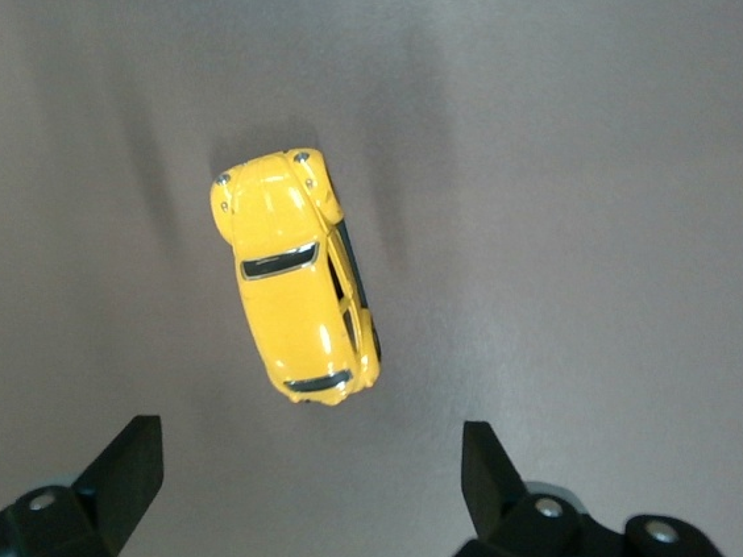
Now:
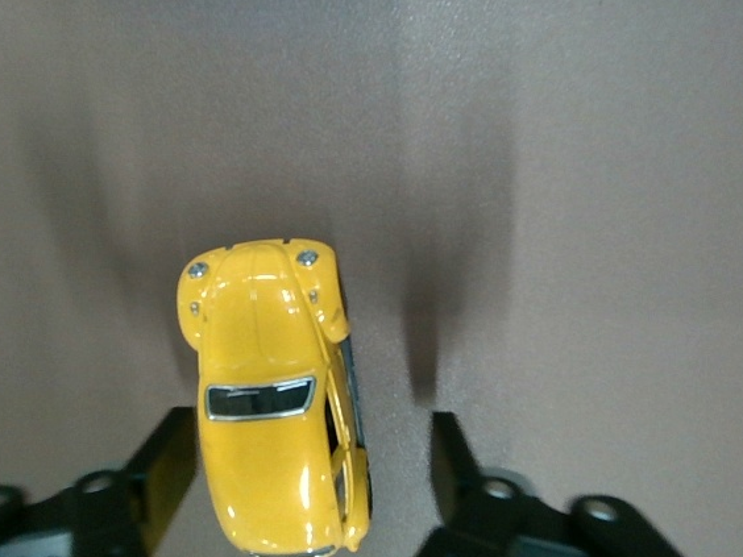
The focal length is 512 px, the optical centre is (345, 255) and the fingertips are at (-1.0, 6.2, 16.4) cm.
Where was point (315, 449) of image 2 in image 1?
[324, 292]
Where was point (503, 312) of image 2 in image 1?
[458, 186]
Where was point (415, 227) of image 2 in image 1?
[380, 130]
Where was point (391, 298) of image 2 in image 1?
[371, 189]
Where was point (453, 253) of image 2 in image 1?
[412, 146]
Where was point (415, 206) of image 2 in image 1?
[378, 113]
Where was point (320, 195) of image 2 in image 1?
[306, 115]
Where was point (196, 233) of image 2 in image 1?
[218, 159]
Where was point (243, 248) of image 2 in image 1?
[254, 160]
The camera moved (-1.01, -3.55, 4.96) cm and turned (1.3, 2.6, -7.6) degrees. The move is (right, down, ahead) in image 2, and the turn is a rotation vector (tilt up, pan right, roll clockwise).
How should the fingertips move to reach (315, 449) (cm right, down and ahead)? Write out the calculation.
Match in image 1: (324, 292)
Lens distortion: small
With the camera's turn undone = (324, 292) rotated by (-1.3, -2.6, 7.6) degrees = (295, 299)
Disparity in y = 299 - 449 = -150 px
Pixels from centre = 299 - 255 = 44 px
Depth = (focal length * move down - pixels from centre * move ahead) / disparity = (512 * (-3.55) - 44 * 4.96) / (-150) = (-1817.6 - 218.24) / (-150) = -2035.84 / (-150) = 13.6 cm
Right of the camera = (x - centre x) * depth / focal length = (315 - 345) * 13.6 / 512 = -0.8 cm
Down from the camera = (y - centre y) * depth / focal length = (449 - 255) * 13.6 / 512 = 5.2 cm
From the fingertips = (right, down, depth) - fingertips = (-0.8, 5.2, 13.6) - (-1.0, 6.2, 16.4) = (0.2, -1.0, -2.8) cm
Between the fingers? maybe
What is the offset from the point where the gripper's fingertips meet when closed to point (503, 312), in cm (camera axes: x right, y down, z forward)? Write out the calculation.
Match in image 1: (458, 186)
Lens distortion: small
With the camera's turn undone = (458, 186) rotated by (-1.3, -2.6, 7.6) degrees = (441, 212)
Disparity in y = 212 - 312 = -100 px
Pixels from centre = 212 - 255 = -43 px
Depth = (focal length * move down - pixels from centre * move ahead) / disparity = (512 * (-3.55) - (-43) * 4.96) / (-100) = (-1817.6 - (-213.28)) / (-100) = -1604.32 / (-100) = 16.0 cm
Right of the camera = (x - centre x) * depth / focal length = (503 - 345) * 16.0 / 512 = 4.9 cm
Down from the camera = (y - centre y) * depth / focal length = (312 - 255) * 16.0 / 512 = 1.8 cm
From the fingertips = (right, down, depth) - fingertips = (4.9, 1.8, 16.0) - (-1.0, 6.2, 16.4) = (5.9, -4.4, -0.4) cm
Between the fingers? no
